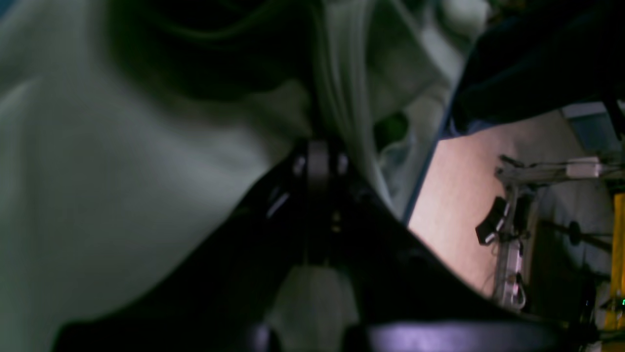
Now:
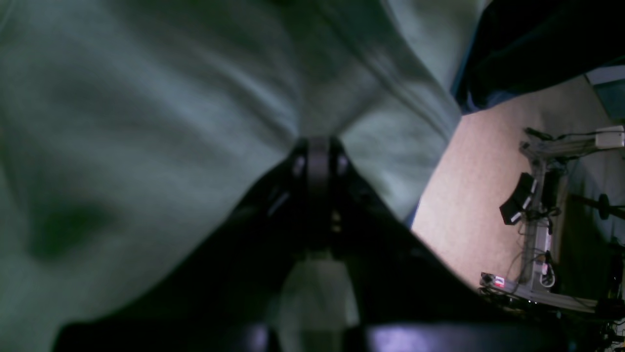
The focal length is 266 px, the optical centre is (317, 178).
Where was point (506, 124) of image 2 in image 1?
[483, 151]
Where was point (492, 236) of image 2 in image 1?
[468, 256]
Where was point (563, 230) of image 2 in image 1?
[533, 253]
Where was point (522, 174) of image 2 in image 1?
[496, 197]
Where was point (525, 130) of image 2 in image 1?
[500, 157]
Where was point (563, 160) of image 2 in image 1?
[534, 187]
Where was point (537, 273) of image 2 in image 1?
[509, 293]
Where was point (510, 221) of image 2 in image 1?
[485, 241]
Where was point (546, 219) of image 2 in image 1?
[517, 241]
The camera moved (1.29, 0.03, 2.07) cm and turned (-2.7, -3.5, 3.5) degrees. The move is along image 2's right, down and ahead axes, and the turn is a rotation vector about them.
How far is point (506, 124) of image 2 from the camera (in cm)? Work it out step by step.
In image 1: (483, 151)
Lens distortion: small
Corrected for the turn = (483, 151) rotated by (2.7, 3.5, -3.5) degrees = (505, 126)
Shift in y = 126 - 124 = 2 px, too small to triangulate
Depth by eye ≈ 157.4 cm
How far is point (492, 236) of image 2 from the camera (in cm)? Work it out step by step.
In image 1: (468, 256)
Lens distortion: small
Corrected for the turn = (468, 256) rotated by (2.7, 3.5, -3.5) degrees = (493, 235)
Shift in x = 493 - 492 = 1 px, too small to triangulate
Depth by eye ≈ 143.2 cm
